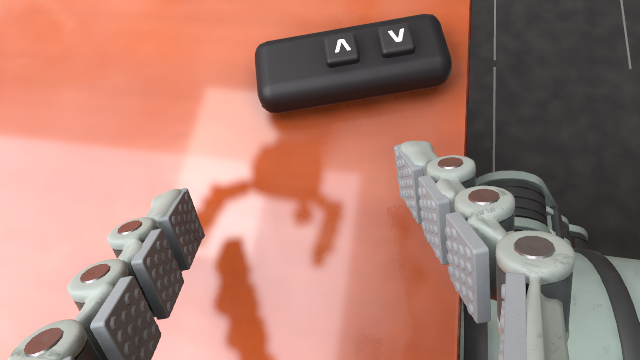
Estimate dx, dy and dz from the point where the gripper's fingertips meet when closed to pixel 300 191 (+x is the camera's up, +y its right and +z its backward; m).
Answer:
(0.005, -0.001, -0.044)

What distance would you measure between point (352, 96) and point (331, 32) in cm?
3.4

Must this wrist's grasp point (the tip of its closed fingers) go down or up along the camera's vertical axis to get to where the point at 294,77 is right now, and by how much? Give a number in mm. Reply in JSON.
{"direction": "up", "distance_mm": 58}

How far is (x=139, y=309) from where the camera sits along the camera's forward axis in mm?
109

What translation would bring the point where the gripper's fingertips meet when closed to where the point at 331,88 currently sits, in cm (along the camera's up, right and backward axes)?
(5.3, 1.4, -4.4)

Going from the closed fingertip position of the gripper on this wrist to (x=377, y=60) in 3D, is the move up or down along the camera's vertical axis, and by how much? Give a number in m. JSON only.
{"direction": "up", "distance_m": 0.066}

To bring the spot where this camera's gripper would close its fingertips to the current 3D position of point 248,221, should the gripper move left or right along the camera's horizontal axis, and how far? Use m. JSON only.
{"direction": "left", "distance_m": 0.024}

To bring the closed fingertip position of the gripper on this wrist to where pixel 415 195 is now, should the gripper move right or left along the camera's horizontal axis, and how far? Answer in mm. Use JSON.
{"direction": "right", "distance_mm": 41}

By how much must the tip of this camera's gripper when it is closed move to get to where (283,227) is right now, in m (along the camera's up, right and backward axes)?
(-0.011, -0.008, -0.038)

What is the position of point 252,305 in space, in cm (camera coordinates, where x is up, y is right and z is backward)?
(-5.4, -2.9, -17.6)

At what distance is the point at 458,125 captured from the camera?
198 millimetres

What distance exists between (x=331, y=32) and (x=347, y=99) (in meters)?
0.034

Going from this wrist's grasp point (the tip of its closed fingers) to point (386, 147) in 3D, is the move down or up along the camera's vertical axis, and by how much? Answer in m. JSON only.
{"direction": "up", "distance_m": 0.026}

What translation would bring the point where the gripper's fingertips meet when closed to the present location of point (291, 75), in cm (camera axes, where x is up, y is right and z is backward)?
(6.0, -0.5, -4.5)

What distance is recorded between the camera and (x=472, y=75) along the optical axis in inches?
42.69

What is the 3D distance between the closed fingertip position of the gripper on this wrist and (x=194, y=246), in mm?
41

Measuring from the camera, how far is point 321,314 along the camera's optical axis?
6.76 inches

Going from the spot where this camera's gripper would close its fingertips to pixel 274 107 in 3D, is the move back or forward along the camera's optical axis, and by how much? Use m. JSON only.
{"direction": "forward", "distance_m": 0.049}

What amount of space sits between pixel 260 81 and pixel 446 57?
88 millimetres

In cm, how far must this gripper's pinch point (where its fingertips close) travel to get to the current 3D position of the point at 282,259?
4.2
